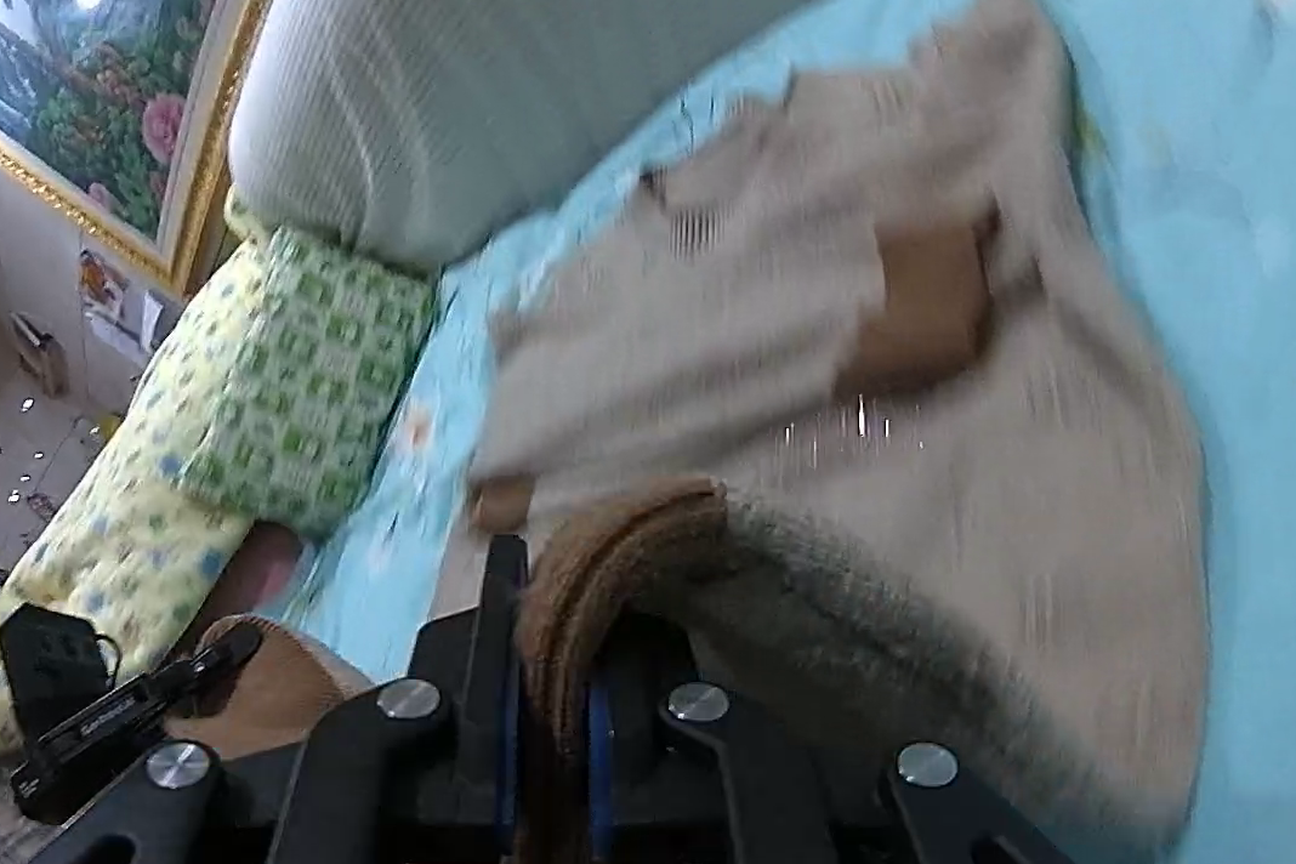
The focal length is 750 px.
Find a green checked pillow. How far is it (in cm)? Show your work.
Pixel: (325, 354)
Edge pixels: (256, 517), (346, 252)
Span in pixels = √((346 - 256)² + (517 - 252)²) = 280 px
Actual span ≈ 33.0 cm
Distance from the camera = focal length · actual span / span in pixels = 750 · 33.0 / 280 = 88.4 cm
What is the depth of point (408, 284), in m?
0.887
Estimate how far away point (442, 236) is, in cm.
82.6
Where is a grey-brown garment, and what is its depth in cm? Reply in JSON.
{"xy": [973, 562], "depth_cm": 20.6}
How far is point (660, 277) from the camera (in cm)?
47.9
